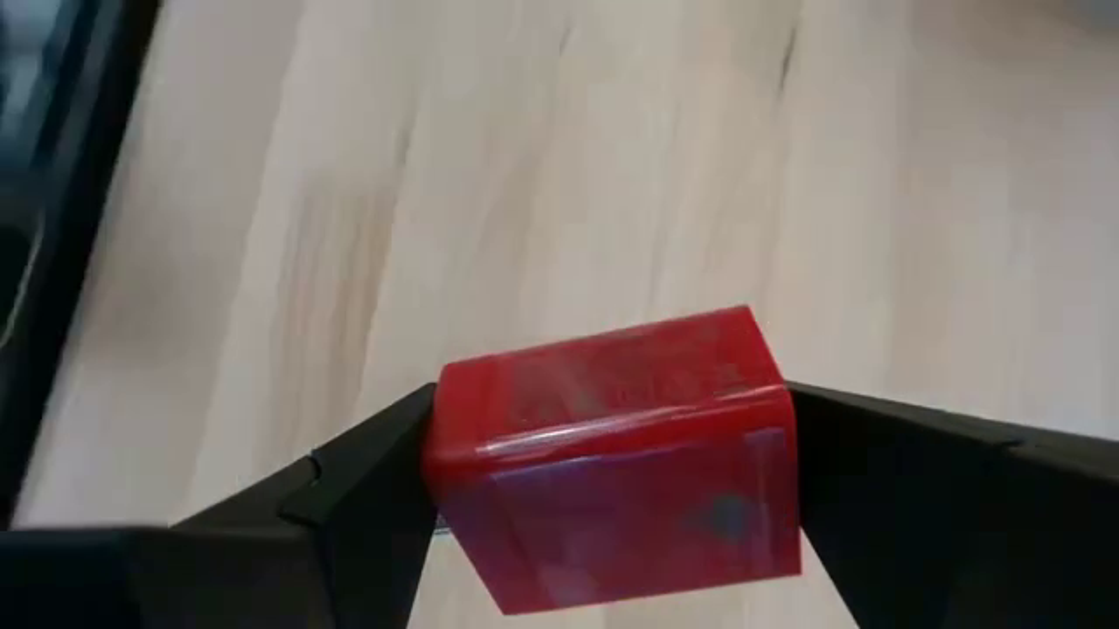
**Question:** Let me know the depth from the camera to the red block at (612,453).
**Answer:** 8.0 centimetres or so.

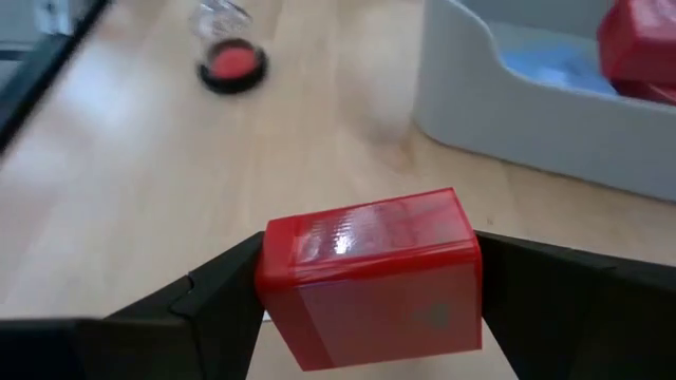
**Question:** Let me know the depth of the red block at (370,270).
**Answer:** 7.8 centimetres or so.

